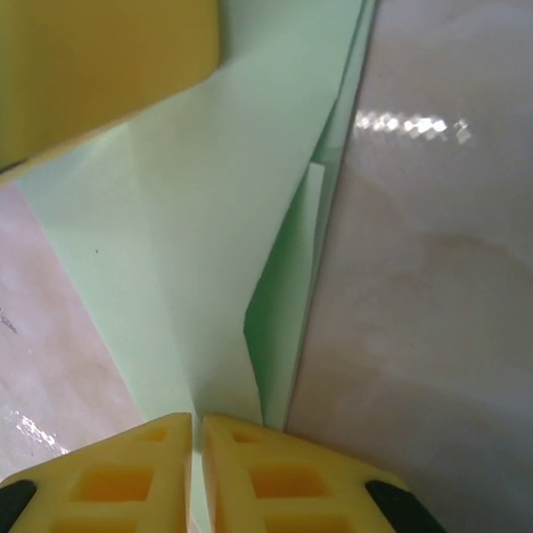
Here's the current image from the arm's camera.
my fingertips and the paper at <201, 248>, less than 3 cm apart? no
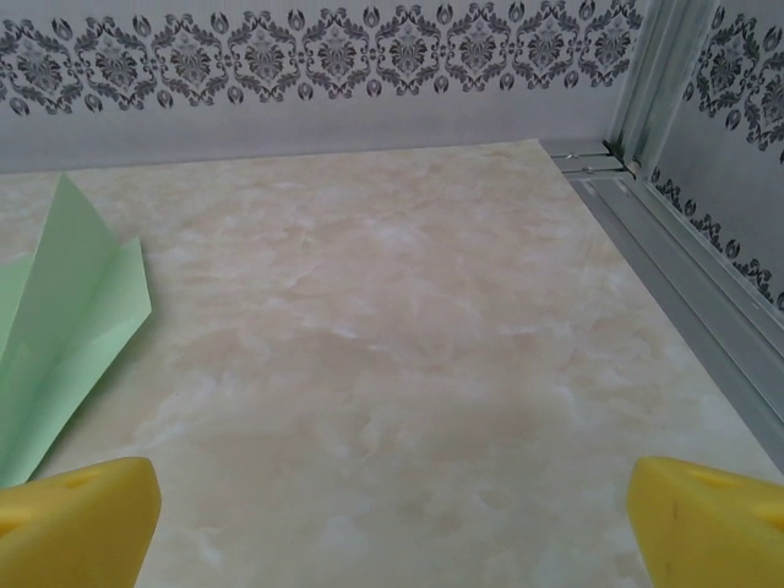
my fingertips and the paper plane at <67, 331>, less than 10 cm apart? no
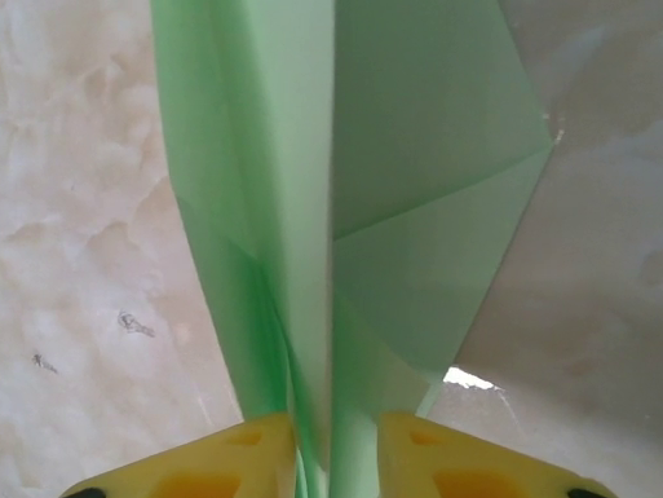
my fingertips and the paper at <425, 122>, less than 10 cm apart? yes
